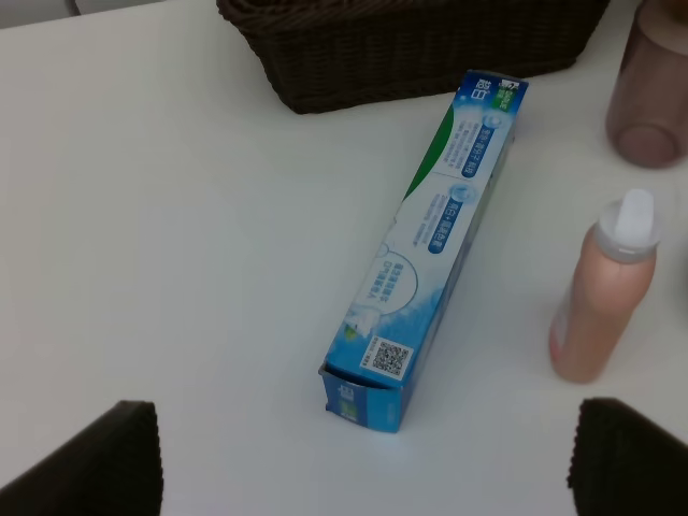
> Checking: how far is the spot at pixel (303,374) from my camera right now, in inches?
14.8 in
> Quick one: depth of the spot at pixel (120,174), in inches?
18.5 in
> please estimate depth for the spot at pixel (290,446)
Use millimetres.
351 mm
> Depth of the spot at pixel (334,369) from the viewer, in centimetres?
31.3 cm
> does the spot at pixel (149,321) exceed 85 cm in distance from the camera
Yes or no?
No
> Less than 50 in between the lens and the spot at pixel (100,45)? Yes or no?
Yes
